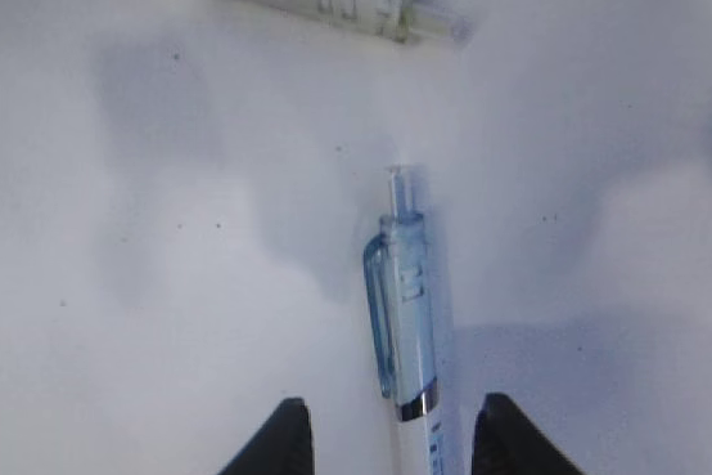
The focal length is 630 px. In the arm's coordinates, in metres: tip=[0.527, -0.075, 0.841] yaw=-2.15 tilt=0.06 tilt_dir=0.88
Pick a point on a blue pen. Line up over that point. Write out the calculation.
Blue pen: at (409, 391)
Going straight down, the gripper lands at: (394, 327)
Offset right in the picture ≈ 0.004 m
Offset up in the picture ≈ -0.017 m
Picture right, in the arm's axes = (cos(yaw), sin(yaw)) = (cos(-2.15), sin(-2.15)) = (-0.547, -0.837)
Picture up, in the arm's axes = (-sin(yaw), cos(yaw)) = (0.837, -0.547)
Move = offset right × picture right + offset up × picture up = 0.004 × (-0.547, -0.837) + (-0.017) × (0.837, -0.547) = (-0.016, 0.006) m
New position = tip + move = (0.527, -0.075) + (-0.016, 0.006) = (0.511, -0.069) m
Distance to move = √((-0.016)² + 0.006²) = 0.017 m
Already lined up (within 0.02 m)? 0.017 < 0.02, so yes
